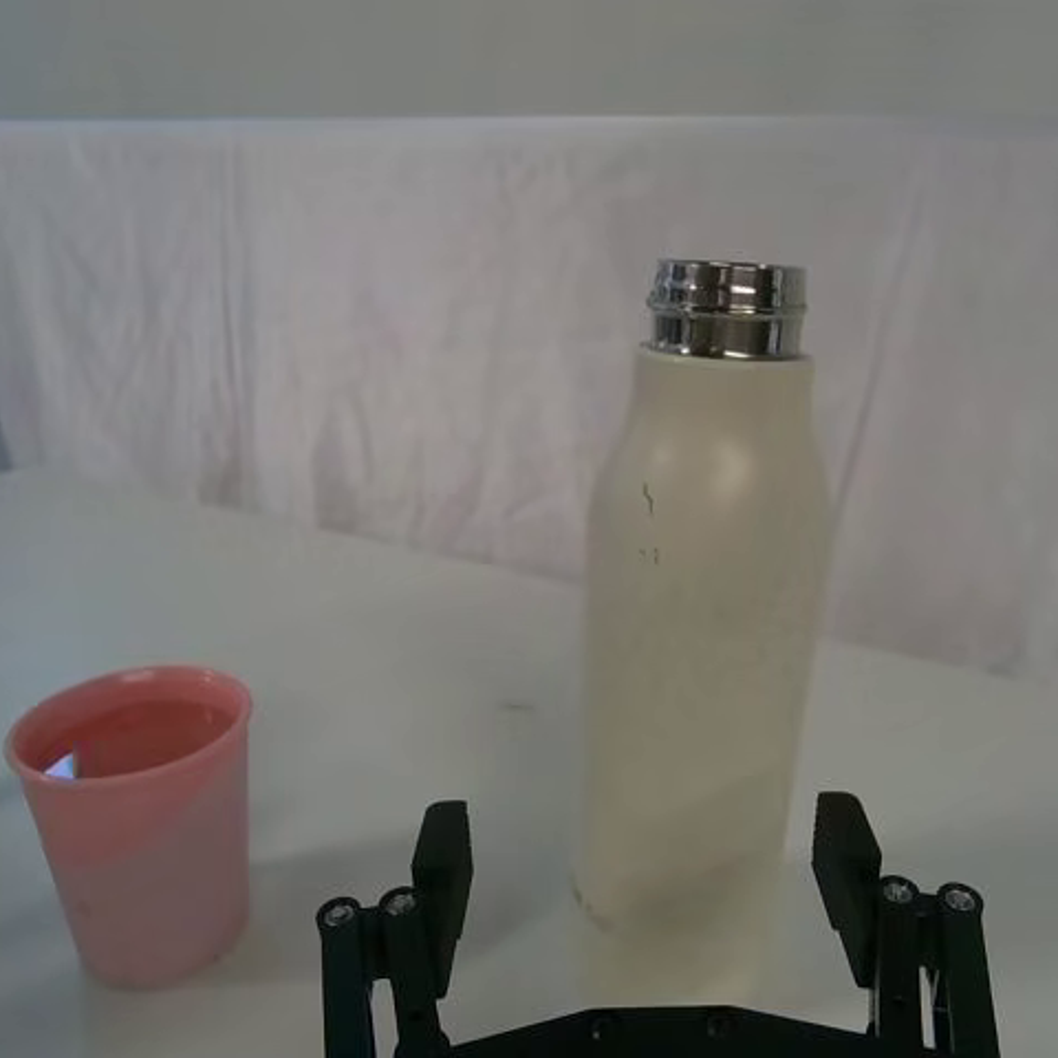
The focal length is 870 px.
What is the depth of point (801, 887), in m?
0.329
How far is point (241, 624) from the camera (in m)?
0.517
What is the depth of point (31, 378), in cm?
85.3
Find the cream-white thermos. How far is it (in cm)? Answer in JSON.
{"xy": [699, 627], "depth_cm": 21.8}
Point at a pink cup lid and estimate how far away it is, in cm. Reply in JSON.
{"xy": [133, 821], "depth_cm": 24.4}
